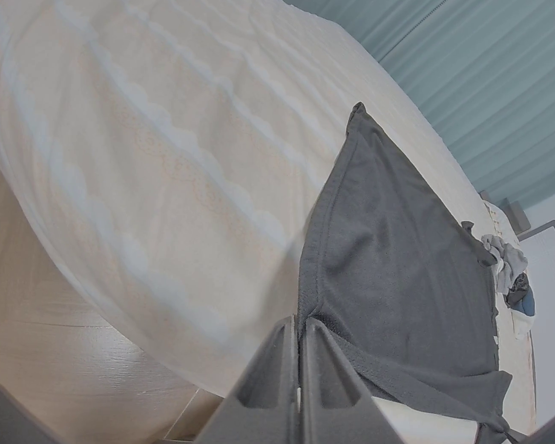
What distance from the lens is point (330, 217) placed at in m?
0.183

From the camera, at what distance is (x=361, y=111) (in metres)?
0.332

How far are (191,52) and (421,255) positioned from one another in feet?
1.166

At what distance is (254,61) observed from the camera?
23.8 cm

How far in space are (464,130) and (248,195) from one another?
1793 mm

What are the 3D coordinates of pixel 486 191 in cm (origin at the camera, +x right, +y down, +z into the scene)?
(171.0, -23.7, 133.3)

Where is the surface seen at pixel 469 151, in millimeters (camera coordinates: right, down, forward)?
(1420, -520, 1230)

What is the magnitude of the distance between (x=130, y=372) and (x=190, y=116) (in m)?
0.507

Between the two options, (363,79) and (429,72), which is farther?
(429,72)

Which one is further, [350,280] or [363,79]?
[363,79]

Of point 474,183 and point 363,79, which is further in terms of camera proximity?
point 474,183

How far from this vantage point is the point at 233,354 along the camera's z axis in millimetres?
121

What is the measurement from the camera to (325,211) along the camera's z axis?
7.21 inches

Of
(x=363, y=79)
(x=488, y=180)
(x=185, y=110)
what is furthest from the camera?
(x=488, y=180)

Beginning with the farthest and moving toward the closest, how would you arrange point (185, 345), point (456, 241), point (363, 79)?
point (363, 79)
point (456, 241)
point (185, 345)

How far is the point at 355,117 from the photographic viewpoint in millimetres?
307

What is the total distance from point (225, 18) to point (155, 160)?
301 millimetres

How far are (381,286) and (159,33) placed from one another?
0.335 meters

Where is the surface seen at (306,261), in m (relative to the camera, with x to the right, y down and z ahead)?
(0.020, 0.028, 0.151)

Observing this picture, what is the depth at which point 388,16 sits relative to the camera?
974 millimetres

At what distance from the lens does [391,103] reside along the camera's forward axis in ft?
1.861

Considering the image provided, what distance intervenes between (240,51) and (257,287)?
0.898ft

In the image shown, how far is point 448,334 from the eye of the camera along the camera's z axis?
21.4 centimetres
